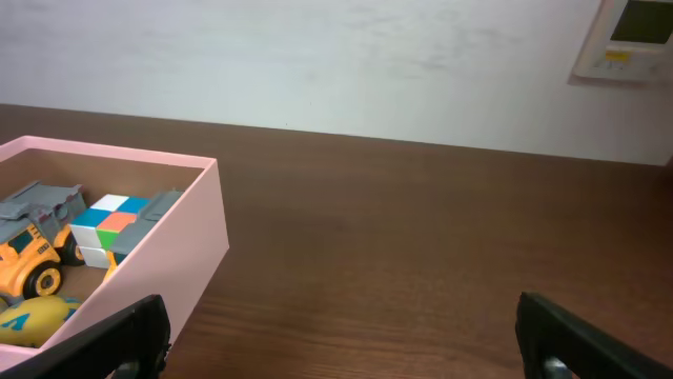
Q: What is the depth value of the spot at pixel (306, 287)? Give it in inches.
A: 12.4 in
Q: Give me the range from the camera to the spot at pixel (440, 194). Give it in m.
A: 0.472 m
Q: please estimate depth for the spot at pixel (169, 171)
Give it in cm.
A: 30.9 cm
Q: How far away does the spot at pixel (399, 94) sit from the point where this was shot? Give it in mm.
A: 577 mm
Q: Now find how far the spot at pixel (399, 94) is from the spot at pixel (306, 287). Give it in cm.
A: 38.8 cm
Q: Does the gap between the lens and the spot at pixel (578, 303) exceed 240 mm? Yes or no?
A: yes
